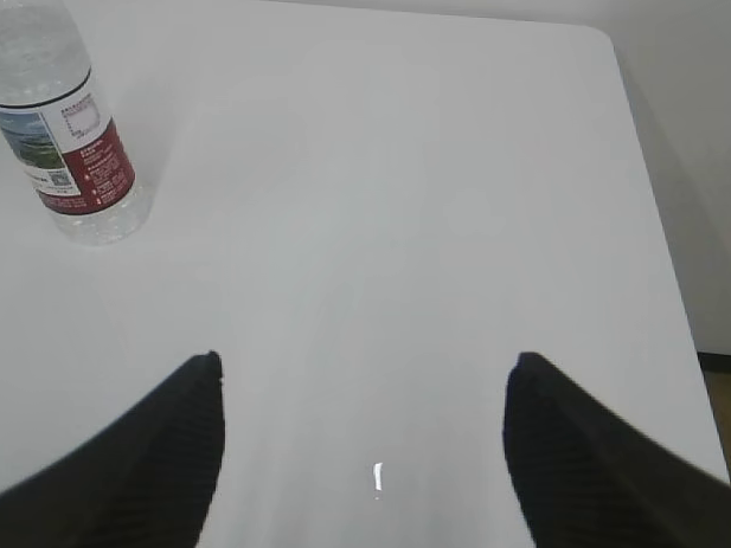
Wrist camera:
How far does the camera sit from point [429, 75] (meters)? 0.545m
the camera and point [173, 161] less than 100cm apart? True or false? true
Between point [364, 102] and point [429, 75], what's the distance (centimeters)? 7.5cm
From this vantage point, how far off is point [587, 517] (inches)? 3.3in
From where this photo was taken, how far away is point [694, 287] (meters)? 0.935m
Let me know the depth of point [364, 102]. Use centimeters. 51.9cm
